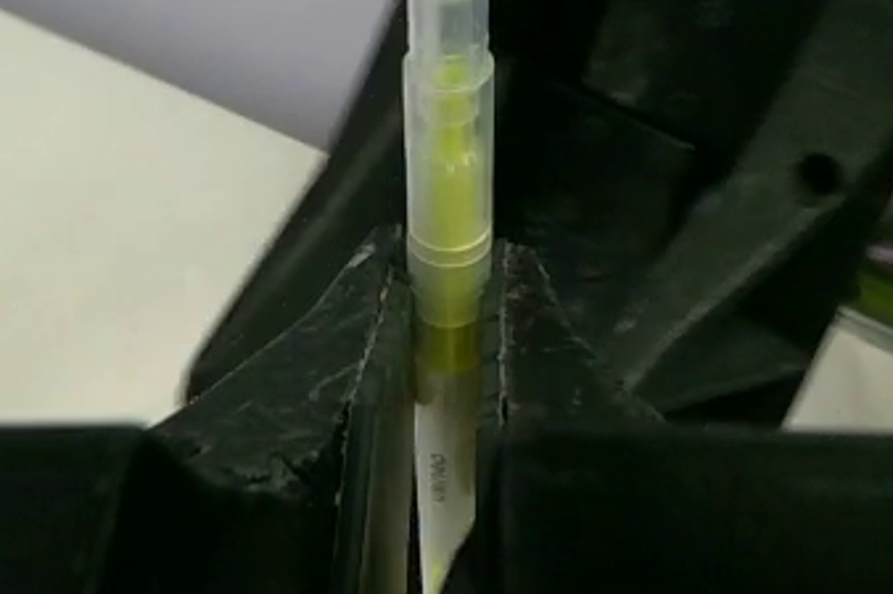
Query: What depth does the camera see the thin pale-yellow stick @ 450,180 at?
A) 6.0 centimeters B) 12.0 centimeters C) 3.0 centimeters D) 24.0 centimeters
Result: B
